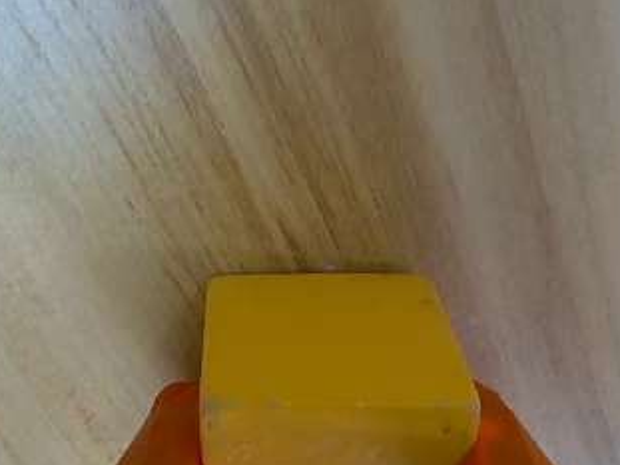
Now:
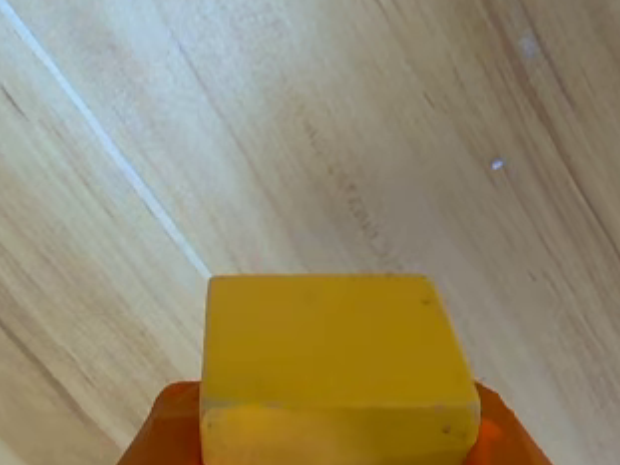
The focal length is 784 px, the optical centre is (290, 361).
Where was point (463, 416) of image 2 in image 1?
moved
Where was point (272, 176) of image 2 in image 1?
[33, 458]
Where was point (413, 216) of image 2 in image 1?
out of view
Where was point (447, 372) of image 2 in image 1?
moved
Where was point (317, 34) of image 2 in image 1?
[97, 316]
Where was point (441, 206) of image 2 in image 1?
out of view
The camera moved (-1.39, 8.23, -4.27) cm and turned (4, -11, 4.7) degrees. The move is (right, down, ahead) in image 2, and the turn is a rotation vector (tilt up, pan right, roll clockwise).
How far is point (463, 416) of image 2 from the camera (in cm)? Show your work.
In image 1: it moved, so can't triangulate
Depth by eye ≈ 11.7 cm
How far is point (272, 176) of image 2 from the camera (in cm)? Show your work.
In image 1: (33, 458)
Lens distortion: small
With the camera's turn undone = (33, 458) rotated by (-4, 11, -4.7) degrees = (200, 523)
Disparity in y = 523 - 176 = 347 px
Pixels from centre = 523 - 361 = 162 px
Depth = (focal length × move down - pixels from centre × move ahead) / disparity = (784 × 8.23 - 162 × (-4.27)) / 347 = (6452.32 - (-691.74)) / 347 = 7144.06 / 347 = 20.6 cm
